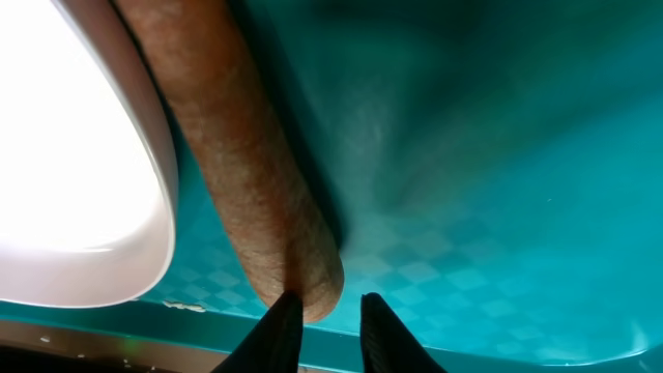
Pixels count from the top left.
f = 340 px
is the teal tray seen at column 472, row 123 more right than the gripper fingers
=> yes
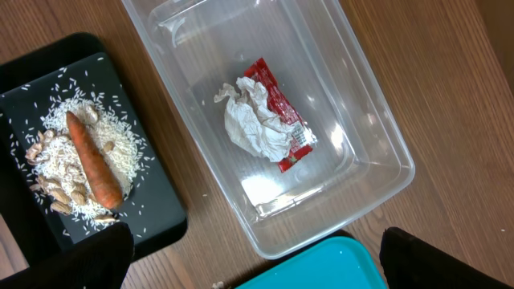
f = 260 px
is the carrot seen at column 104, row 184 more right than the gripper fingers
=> no
